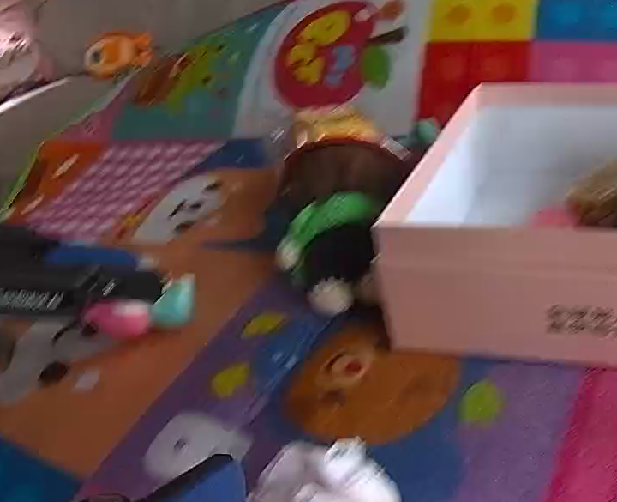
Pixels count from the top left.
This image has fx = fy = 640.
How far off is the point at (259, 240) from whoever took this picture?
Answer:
around 434 mm
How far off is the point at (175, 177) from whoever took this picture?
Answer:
around 598 mm
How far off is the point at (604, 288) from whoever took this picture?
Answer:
around 232 mm
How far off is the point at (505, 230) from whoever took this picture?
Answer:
around 243 mm
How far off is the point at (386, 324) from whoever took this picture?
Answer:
around 319 mm
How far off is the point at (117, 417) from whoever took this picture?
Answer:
around 312 mm
